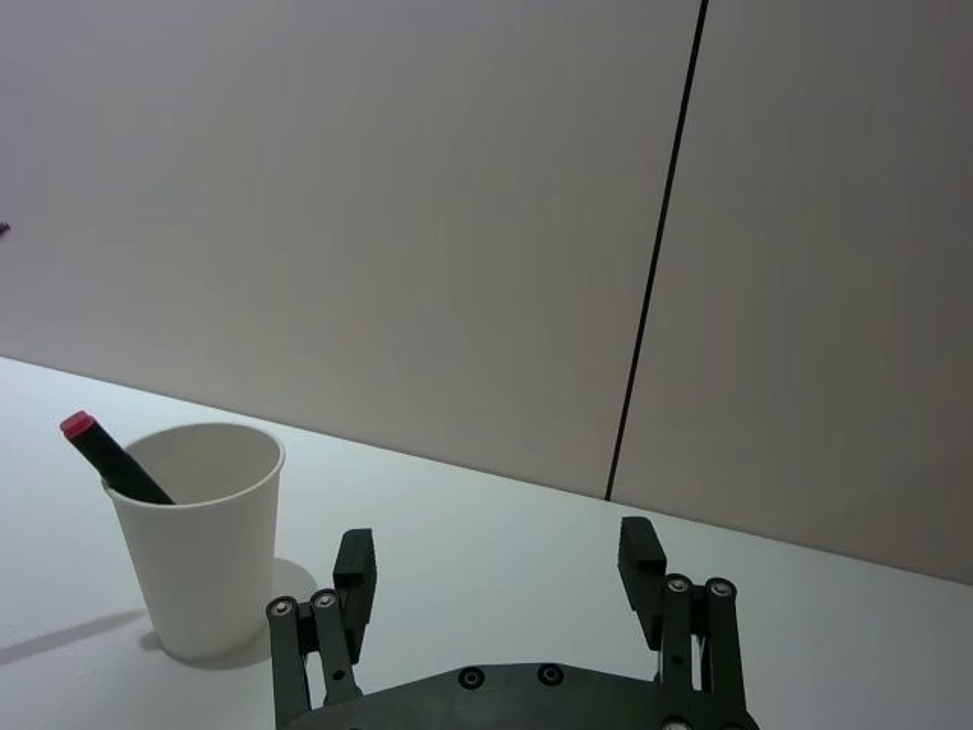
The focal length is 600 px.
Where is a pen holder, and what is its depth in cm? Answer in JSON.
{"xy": [192, 536], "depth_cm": 28.6}
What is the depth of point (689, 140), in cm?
40.1
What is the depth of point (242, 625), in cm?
33.0
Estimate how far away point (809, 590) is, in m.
0.433
